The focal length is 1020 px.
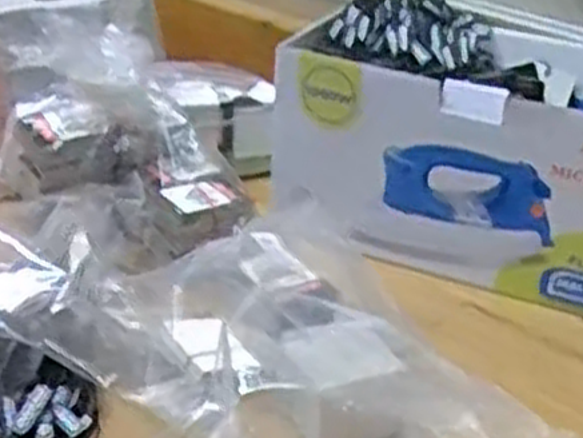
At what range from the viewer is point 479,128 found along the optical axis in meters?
0.620

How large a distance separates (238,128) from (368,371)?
33.8cm

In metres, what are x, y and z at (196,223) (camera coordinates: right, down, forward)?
(-0.058, 0.003, 0.628)

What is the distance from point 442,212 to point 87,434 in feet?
0.901

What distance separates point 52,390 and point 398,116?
10.73 inches

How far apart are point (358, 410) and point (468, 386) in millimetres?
56

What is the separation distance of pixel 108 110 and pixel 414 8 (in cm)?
21.9

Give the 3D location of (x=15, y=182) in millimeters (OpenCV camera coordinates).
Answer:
(-180, -24, 676)

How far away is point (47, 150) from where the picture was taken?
658 mm

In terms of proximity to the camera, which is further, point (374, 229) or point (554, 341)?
point (374, 229)

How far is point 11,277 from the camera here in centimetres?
54.0

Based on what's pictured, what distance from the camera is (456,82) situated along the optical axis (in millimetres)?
627

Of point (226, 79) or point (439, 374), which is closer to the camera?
point (439, 374)

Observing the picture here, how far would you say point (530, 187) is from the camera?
618 mm

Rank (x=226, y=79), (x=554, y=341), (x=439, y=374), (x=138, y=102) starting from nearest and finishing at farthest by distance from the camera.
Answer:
(x=439, y=374), (x=554, y=341), (x=138, y=102), (x=226, y=79)

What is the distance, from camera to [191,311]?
1.789 feet

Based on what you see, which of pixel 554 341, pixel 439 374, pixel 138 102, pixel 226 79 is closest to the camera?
pixel 439 374

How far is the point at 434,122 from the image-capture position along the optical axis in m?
0.634

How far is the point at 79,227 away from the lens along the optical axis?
61.7cm

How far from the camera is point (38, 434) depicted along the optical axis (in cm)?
49.6

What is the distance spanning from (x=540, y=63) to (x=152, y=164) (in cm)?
27.2

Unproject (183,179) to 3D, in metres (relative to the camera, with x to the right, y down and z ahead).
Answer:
(-0.069, -0.025, 0.664)
